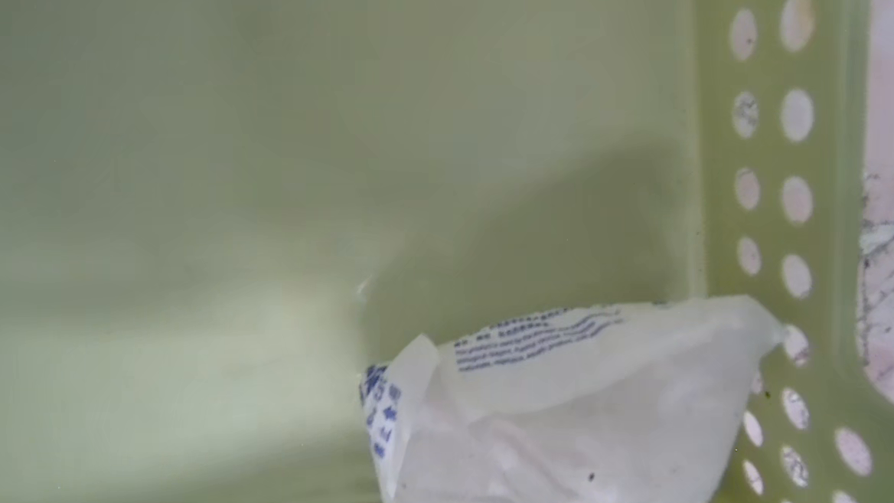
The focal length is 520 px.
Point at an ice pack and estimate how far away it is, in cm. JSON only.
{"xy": [563, 453], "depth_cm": 11.7}
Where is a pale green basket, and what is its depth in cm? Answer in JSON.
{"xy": [768, 198], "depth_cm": 10.9}
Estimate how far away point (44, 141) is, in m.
0.123
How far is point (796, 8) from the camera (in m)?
0.091
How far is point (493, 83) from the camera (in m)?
0.124
